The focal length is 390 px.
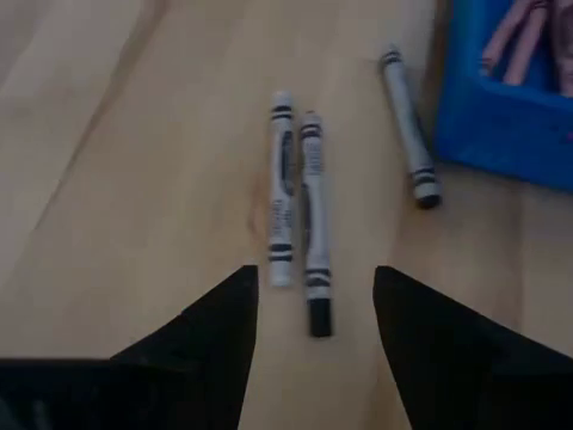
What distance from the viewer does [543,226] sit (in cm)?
15.3

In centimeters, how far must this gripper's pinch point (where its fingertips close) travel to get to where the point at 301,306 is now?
3.0

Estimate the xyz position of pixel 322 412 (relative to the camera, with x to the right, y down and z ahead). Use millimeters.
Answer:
(12, 64, 124)

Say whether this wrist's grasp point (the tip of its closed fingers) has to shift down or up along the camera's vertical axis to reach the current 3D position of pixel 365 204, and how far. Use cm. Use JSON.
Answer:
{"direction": "up", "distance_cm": 2.4}

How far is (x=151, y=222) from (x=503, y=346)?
0.122 m

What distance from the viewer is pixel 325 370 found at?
0.424ft

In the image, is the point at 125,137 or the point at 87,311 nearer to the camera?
the point at 87,311

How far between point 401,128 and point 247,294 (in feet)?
0.365

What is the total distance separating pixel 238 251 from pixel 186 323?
0.074 metres

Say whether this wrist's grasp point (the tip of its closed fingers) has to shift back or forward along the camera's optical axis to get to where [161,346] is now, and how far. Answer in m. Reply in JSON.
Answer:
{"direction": "back", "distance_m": 0.049}

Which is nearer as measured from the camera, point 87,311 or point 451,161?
point 87,311

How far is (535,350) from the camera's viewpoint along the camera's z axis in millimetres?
62

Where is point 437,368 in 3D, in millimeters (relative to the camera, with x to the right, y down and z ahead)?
(28, 29, 72)

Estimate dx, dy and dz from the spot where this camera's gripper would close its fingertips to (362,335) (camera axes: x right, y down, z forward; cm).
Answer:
(1.7, 2.2, 2.5)

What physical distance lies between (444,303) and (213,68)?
0.470 ft

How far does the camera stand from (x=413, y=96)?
6.85 inches

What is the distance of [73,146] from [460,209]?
159 mm

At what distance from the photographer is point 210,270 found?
0.140m

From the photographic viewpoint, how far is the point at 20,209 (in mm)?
147

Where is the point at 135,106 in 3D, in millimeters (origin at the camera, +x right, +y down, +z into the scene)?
(-65, -46, 166)

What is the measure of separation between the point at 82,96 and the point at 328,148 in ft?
0.358

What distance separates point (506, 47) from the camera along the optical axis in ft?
0.603

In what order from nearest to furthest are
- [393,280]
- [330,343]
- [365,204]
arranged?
[393,280]
[330,343]
[365,204]

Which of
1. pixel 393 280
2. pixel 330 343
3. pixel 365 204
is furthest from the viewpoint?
pixel 365 204

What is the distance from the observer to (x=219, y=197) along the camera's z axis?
0.151 metres

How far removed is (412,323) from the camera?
8.2cm

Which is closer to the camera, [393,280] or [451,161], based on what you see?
[393,280]
